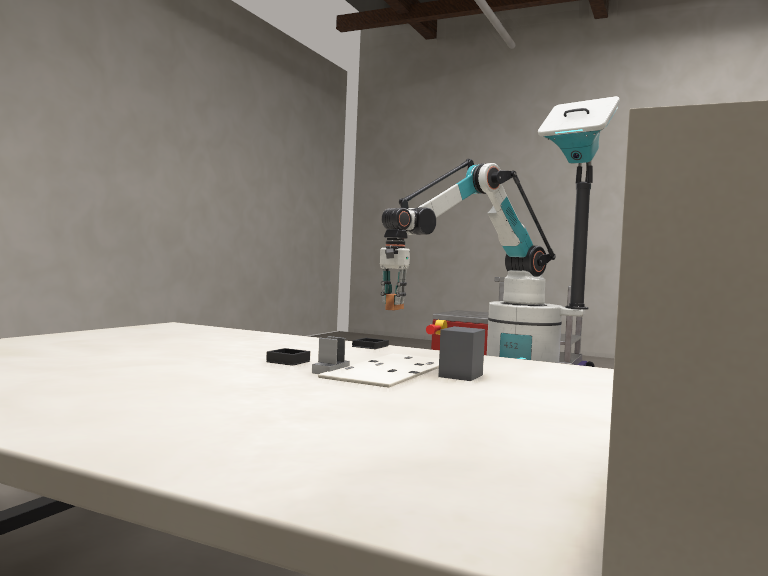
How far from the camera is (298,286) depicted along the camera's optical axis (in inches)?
339.98

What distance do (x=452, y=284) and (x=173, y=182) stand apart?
4134 mm

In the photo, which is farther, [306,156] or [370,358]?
[306,156]

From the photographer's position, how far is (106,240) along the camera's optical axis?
5.70 metres

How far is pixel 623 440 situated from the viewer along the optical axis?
61.6 cm

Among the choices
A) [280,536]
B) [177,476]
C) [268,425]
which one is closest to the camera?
[280,536]

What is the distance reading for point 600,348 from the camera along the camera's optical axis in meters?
8.03

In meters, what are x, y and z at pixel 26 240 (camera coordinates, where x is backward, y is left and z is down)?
(-4.999, 2.881, -0.383)

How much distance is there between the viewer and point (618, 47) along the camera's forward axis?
7.86 meters

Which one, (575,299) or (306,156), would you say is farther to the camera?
(306,156)

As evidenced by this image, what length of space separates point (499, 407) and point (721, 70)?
7.57m

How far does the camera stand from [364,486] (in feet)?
2.98

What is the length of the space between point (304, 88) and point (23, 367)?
291.92 inches

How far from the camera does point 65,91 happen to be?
17.178ft

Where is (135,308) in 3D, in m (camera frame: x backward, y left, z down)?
(-6.049, 2.424, 0.200)

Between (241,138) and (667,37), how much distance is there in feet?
17.52

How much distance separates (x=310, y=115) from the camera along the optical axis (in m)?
8.66

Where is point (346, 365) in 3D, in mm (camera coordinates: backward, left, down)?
(-1843, 111, 230)

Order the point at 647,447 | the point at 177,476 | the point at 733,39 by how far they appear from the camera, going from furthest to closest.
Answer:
1. the point at 733,39
2. the point at 177,476
3. the point at 647,447

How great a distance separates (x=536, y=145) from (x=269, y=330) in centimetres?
431.9

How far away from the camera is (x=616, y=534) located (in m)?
0.62

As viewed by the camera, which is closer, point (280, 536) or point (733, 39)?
point (280, 536)

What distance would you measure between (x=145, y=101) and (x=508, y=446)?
19.303 ft
